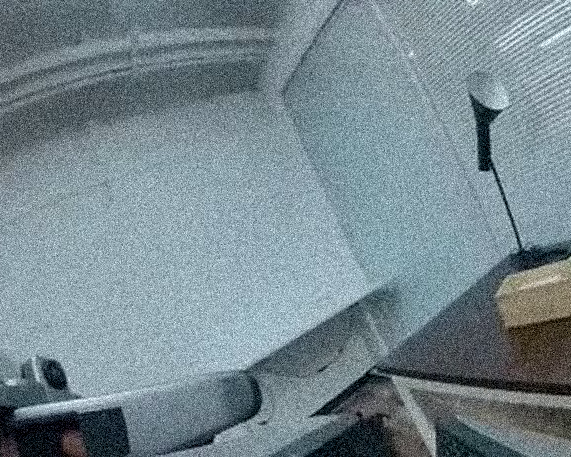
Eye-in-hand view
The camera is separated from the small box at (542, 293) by 15.7 inches.
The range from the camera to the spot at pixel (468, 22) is 37.9 inches.
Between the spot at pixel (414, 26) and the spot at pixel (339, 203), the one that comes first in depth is the spot at pixel (414, 26).
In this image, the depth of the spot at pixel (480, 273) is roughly 49.2 inches.
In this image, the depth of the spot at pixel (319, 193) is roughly 88.6 inches.
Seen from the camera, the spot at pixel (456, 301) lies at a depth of 32.0 inches.
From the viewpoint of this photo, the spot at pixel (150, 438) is 4.2 inches away.
